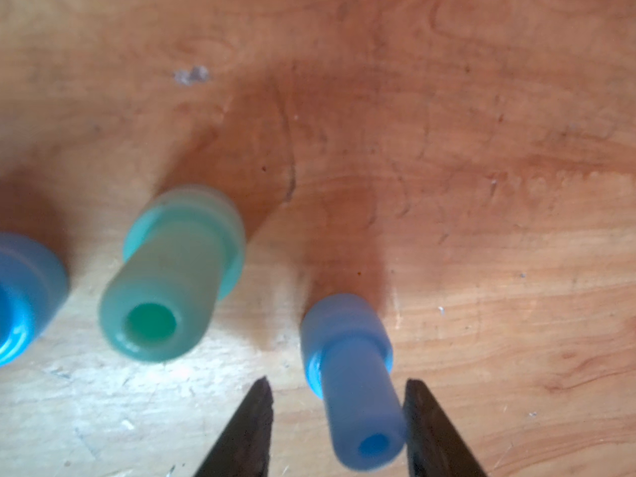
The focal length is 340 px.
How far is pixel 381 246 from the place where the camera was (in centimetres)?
10.5

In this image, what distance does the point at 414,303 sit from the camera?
0.375 ft

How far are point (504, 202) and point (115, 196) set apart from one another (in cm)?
11.4

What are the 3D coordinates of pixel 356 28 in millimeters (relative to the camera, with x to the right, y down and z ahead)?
(10, -50, 82)

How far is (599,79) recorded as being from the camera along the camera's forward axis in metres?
0.096

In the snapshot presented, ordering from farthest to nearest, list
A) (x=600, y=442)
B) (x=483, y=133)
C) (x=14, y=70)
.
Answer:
(x=600, y=442), (x=483, y=133), (x=14, y=70)

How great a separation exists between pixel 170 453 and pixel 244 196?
8.5 cm

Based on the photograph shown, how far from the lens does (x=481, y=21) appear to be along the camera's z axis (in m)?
0.085

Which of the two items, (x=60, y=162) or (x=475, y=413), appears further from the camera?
(x=475, y=413)

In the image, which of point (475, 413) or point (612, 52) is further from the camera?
point (475, 413)

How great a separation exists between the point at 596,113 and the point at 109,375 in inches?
6.59

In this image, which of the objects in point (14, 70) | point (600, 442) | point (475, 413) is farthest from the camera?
point (600, 442)

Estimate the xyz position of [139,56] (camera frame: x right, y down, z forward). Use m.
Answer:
(-0.041, -0.039, 0.078)

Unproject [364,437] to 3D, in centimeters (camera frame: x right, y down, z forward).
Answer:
(1.0, 4.0, 7.6)

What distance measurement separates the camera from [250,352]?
111 mm

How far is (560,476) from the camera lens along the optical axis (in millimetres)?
163

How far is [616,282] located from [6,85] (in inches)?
7.82

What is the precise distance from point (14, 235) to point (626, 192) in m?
0.186

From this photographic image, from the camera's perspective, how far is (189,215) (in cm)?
7.6

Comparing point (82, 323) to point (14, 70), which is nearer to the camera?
point (14, 70)

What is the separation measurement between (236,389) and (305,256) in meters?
0.048

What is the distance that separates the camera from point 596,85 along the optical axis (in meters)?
0.097

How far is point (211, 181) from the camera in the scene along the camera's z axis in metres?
0.090
